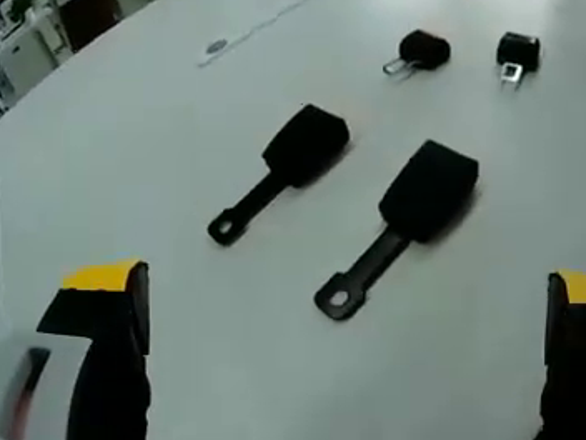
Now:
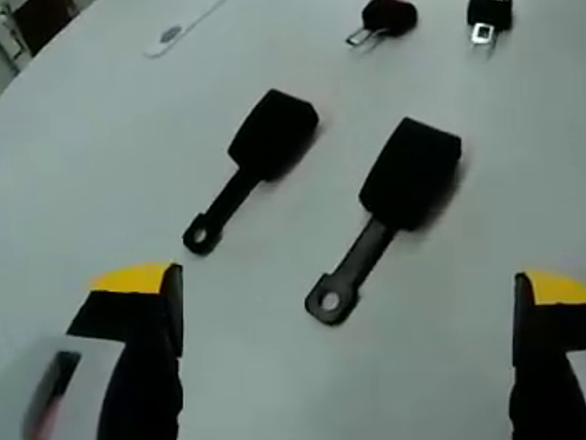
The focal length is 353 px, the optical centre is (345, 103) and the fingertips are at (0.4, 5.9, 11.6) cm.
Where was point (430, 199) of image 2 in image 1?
[444, 215]
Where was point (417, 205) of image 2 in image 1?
[431, 220]
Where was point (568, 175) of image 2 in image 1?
[578, 204]
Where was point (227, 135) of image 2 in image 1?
[263, 141]
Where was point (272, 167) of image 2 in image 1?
[301, 175]
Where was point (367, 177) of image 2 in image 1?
[387, 189]
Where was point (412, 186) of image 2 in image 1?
[429, 202]
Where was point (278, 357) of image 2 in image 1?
[283, 346]
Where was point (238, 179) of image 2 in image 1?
[268, 181]
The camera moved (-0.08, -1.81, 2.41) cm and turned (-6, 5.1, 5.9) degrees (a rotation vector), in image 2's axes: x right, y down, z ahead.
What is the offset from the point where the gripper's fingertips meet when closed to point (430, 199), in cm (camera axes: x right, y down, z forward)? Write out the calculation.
Match in image 1: (444, 215)
Lens distortion: small
With the camera's turn undone = (444, 215) rotated by (6, -5.1, -5.9) degrees = (417, 165)
Disparity in y = 165 - 199 = -34 px
Pixels from centre = 165 - 103 = 62 px
Depth = (focal length * move down - pixels from centre * move ahead) / disparity = (353 * (-1.81) - 62 * 2.41) / (-34) = (-638.93 - 149.42) / (-34) = -788.35 / (-34) = 23.2 cm
Right of the camera: about 5.8 cm
Down from the camera: about 6.6 cm
From the fingertips = (right, down, depth) - fingertips = (5.8, 6.6, 23.2) - (0.4, 5.9, 11.6) = (5.4, 0.7, 11.6) cm
Between the fingers? no
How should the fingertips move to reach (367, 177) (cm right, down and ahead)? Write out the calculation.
Match in image 1: (387, 189)
Lens distortion: small
With the camera's turn undone = (387, 189) rotated by (6, -5.1, -5.9) degrees = (361, 147)
Disparity in y = 147 - 177 = -30 px
Pixels from centre = 147 - 103 = 44 px
Depth = (focal length * move down - pixels from centre * move ahead) / disparity = (353 * (-1.81) - 44 * 2.41) / (-30) = (-638.93 - 106.04) / (-30) = -744.97 / (-30) = 24.8 cm
Right of the camera = (x - centre x) * depth / focal length = (367 - 345) * 24.8 / 353 = 1.5 cm
Down from the camera = (y - centre y) * depth / focal length = (177 - 103) * 24.8 / 353 = 5.2 cm
From the fingertips = (right, down, depth) - fingertips = (1.5, 5.2, 24.8) - (0.4, 5.9, 11.6) = (1.1, -0.7, 13.2) cm
Between the fingers? no
